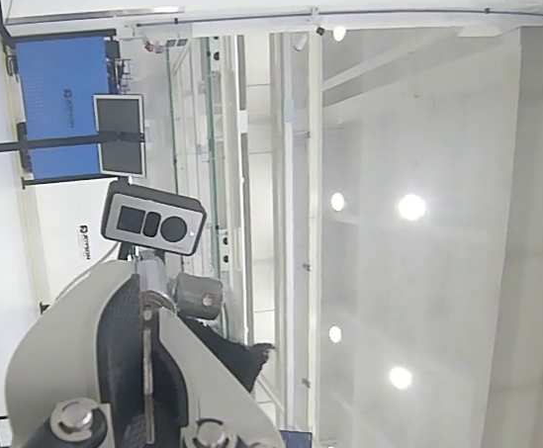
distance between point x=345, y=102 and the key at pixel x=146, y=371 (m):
5.4
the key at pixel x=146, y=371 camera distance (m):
0.1
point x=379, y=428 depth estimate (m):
5.2
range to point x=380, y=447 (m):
5.3
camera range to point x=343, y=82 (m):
5.3
